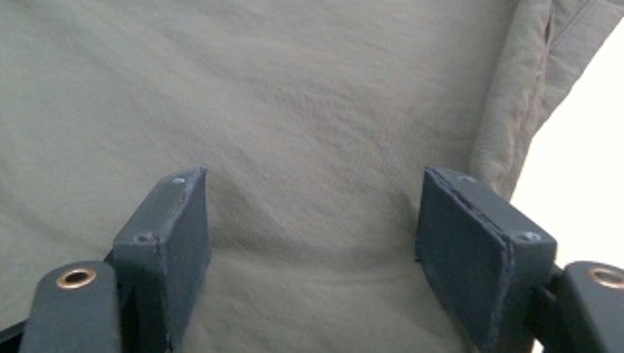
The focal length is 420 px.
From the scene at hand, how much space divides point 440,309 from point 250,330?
0.043 meters

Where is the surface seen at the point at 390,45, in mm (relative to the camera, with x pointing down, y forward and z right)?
(-50, 161, 30)

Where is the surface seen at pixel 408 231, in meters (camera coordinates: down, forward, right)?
(0.014, 0.113, 0.025)

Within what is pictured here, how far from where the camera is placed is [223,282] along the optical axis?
0.103 m

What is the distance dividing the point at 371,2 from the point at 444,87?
0.174 feet

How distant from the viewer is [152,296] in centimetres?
6.7

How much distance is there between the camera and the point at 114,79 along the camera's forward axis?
0.502 feet

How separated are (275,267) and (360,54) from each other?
9.0cm

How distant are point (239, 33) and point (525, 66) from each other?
0.103m

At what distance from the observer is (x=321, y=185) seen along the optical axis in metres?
0.121

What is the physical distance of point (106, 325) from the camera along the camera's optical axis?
53 mm

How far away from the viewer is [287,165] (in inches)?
4.94

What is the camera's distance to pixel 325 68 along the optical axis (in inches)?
6.05

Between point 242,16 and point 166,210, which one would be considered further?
point 242,16

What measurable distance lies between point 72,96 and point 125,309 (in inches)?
4.40

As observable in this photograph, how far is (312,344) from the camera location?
3.72 inches

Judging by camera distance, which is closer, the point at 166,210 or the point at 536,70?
the point at 166,210

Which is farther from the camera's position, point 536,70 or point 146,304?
point 536,70

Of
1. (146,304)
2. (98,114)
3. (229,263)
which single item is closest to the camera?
(146,304)

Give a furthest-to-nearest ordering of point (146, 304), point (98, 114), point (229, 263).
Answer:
point (98, 114)
point (229, 263)
point (146, 304)

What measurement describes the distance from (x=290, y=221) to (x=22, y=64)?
0.127 m

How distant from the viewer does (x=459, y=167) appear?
121mm

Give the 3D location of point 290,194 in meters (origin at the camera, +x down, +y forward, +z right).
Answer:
(0.005, 0.119, -0.006)
